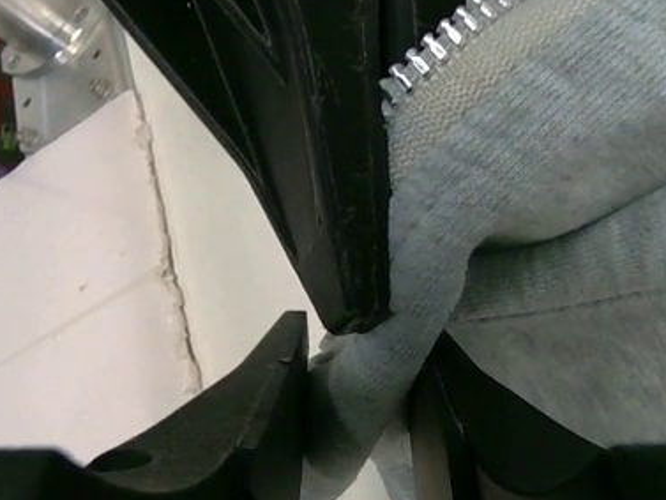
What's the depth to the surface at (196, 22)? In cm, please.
10.8cm
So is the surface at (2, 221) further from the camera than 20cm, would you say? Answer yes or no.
yes
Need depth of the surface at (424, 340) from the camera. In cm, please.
10.4cm
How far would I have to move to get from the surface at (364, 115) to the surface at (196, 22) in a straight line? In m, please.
0.039m
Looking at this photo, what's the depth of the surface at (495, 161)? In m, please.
0.091m
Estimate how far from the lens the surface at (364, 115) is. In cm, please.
8.5cm
